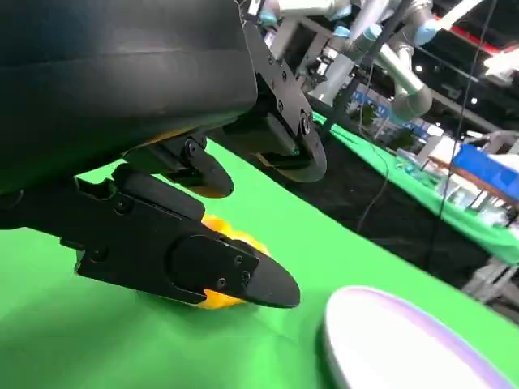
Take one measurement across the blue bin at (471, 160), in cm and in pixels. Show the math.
Actual size ≈ 6.8 cm
Opposite edges: (485, 181), (496, 161)
Size in pixels = √((496 − 485)² + (181 − 161)²) = 23 px
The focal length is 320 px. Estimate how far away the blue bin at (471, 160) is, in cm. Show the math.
Distance from the camera = focal length × actual size ÷ size in pixels = 320 × 6.8 ÷ 23 = 94.6 cm
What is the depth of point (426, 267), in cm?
94.8
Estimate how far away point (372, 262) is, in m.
0.451
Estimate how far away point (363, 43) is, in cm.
143.5
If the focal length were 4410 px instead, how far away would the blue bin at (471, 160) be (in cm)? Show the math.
Distance from the camera = focal length × actual size ÷ size in pixels = 4410 × 6.8 ÷ 23 = 1303.8 cm
